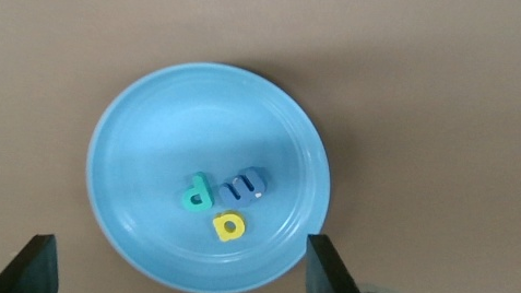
How far ahead of the fingertips is the blue plate at (152, 145), measured along the gripper's pointing direction? Use metres.
around 0.195 m
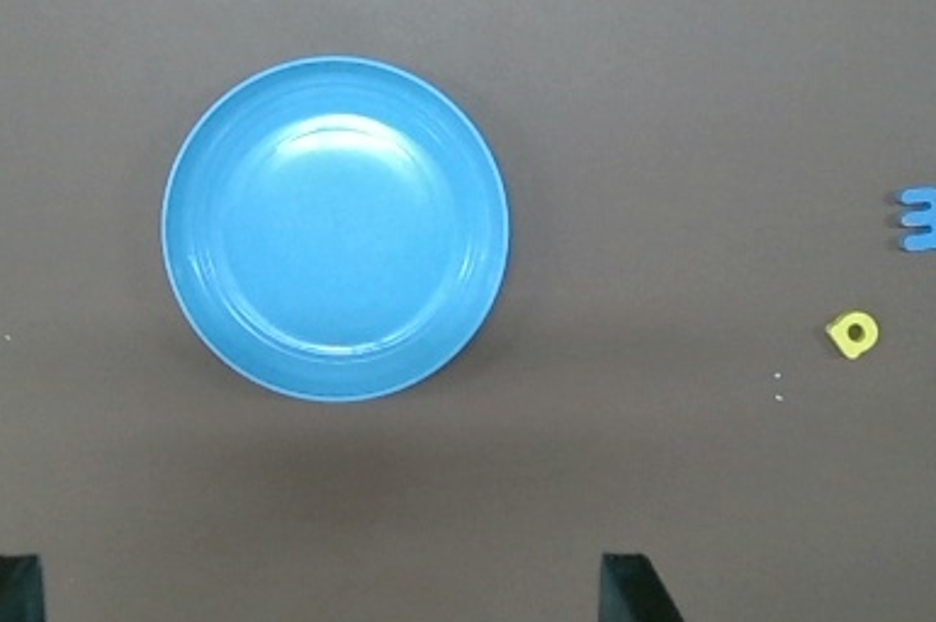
How far ahead of the fingertips is the blue plate at (336, 229), measured along the gripper's pointing direction? Use metres.
around 0.393 m
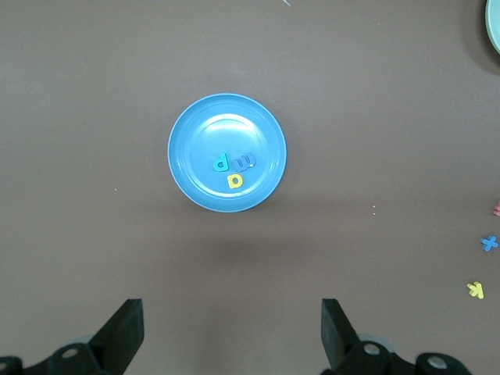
How far ahead of the fingertips is the blue plate at (199, 132), measured along the gripper's pointing direction? Use metres.
around 0.360 m
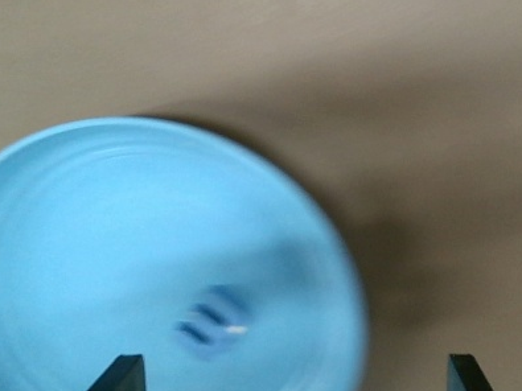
How far ahead of the fingertips is the blue plate at (62, 246), measured along the gripper's pointing direction? Use metres.
around 0.080 m
